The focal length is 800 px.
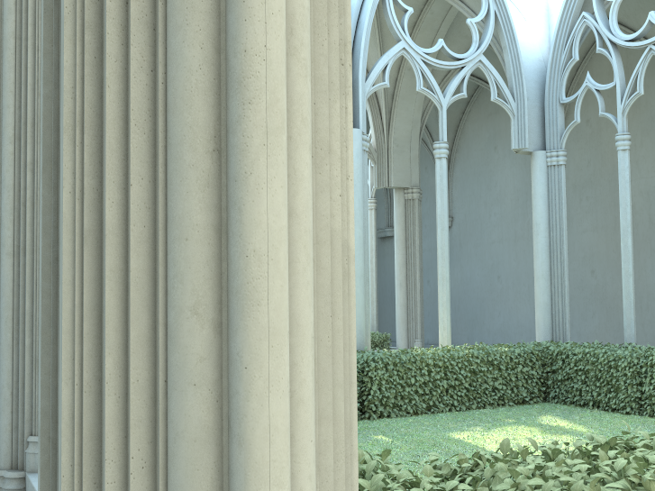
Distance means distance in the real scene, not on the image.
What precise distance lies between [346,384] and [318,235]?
0.38 meters

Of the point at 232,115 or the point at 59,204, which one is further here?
the point at 59,204

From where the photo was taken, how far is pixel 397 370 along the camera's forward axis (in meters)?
10.6

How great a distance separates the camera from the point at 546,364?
11857 millimetres

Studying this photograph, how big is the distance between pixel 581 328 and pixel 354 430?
56.9 ft

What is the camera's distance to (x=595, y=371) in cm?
1092

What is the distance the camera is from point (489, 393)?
36.4 ft

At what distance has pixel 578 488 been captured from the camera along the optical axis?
2787mm

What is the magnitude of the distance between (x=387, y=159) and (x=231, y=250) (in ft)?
51.5

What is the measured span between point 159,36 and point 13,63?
398 cm

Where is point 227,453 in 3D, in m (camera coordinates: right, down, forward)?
(-0.20, 0.43, 1.65)

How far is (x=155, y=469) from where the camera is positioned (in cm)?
169

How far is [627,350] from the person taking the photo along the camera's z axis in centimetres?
1037

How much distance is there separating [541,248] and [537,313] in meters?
1.07

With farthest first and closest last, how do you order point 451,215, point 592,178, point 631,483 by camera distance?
point 451,215 > point 592,178 > point 631,483

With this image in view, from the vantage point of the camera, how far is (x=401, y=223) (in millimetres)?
17201

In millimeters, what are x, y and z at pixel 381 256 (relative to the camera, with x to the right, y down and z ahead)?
(1837, 366, 26997)

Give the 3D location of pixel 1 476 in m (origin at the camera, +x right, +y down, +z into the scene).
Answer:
(-2.01, 1.43, 5.06)

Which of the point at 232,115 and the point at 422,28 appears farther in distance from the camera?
the point at 422,28

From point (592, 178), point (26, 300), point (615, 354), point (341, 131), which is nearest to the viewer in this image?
point (341, 131)

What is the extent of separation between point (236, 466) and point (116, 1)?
1.02 metres

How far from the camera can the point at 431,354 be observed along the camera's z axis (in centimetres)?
1075
